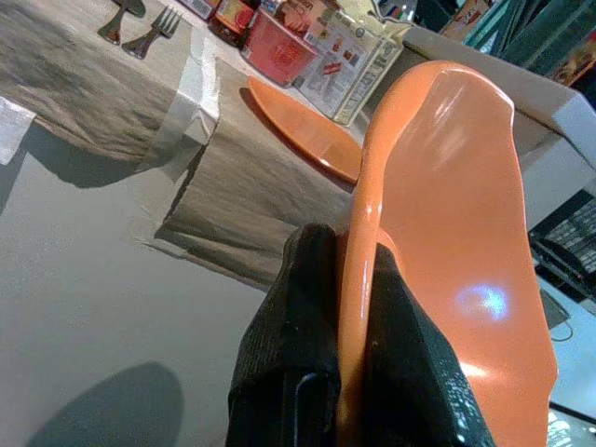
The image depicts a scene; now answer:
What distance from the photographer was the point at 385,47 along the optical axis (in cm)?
67.7

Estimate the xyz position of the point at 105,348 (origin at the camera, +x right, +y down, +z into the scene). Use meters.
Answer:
(-0.304, 0.193, 0.577)

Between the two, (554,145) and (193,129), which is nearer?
(193,129)

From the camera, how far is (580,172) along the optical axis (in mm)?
475

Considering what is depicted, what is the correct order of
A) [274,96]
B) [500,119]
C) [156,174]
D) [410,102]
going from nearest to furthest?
[410,102], [500,119], [156,174], [274,96]

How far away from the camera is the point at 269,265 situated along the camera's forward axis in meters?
0.502

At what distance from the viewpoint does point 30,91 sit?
1.060ft

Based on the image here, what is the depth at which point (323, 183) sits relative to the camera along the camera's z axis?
0.432 meters

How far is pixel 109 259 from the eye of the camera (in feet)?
1.551

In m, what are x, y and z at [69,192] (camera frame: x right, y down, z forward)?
(-0.255, -0.035, 0.409)

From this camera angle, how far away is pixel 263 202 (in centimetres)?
43.1

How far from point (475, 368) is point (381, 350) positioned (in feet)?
0.567

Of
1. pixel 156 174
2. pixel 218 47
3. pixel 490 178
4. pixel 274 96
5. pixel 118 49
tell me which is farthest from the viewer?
pixel 218 47

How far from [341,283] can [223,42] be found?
708 millimetres

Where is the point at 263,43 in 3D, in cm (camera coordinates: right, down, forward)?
(-6.6, -30.7, 63.4)

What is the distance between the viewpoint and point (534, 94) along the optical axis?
46.5 cm

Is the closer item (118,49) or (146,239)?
(118,49)

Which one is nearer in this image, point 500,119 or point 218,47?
point 500,119

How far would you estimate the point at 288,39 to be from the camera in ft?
2.041

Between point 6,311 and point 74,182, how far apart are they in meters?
0.249

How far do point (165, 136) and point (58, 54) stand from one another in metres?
0.106

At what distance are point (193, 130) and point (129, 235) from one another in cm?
16.9

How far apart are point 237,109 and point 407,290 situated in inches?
15.15
